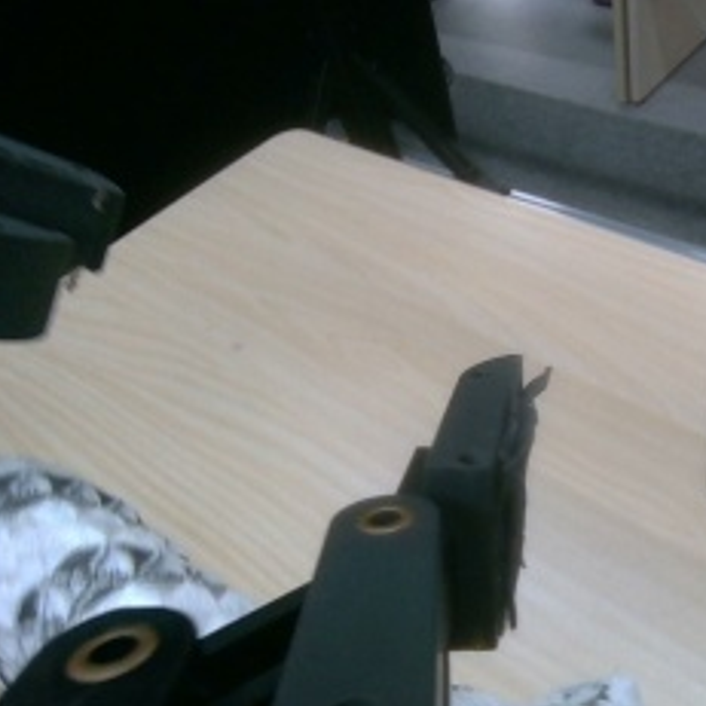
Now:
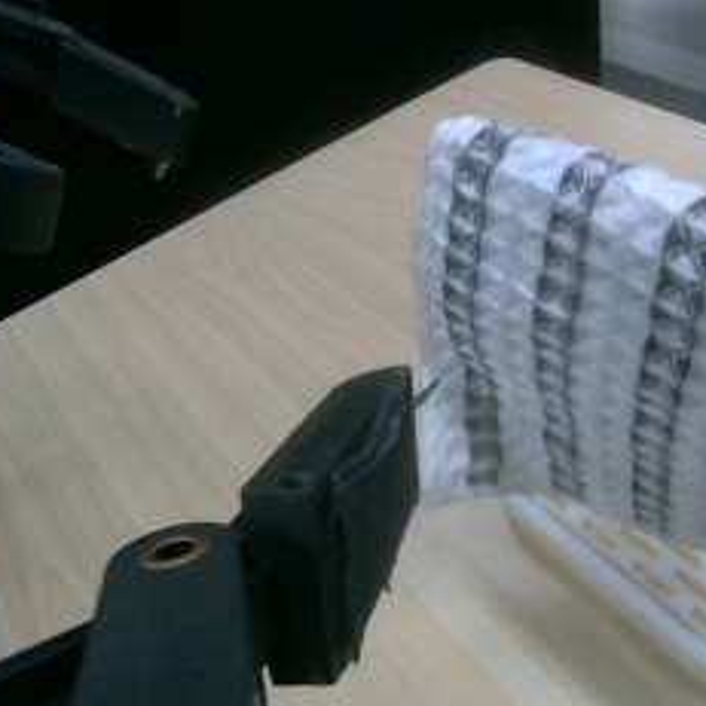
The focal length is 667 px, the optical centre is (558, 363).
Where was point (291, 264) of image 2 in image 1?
[31, 434]
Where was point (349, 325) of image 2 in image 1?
hidden
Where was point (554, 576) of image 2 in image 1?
out of view
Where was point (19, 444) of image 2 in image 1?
out of view
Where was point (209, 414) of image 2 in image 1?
out of view
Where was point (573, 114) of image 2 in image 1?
[367, 197]
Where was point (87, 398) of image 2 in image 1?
out of view
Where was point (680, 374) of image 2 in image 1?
out of view
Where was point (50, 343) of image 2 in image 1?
out of view
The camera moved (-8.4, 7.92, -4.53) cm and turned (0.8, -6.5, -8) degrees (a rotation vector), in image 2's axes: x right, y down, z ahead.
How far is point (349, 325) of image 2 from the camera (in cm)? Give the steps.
In image 1: hidden, so can't triangulate
Depth ≈ 43.2 cm
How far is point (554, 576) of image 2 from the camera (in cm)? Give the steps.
In image 1: out of view, so can't triangulate
Depth ≈ 30.5 cm
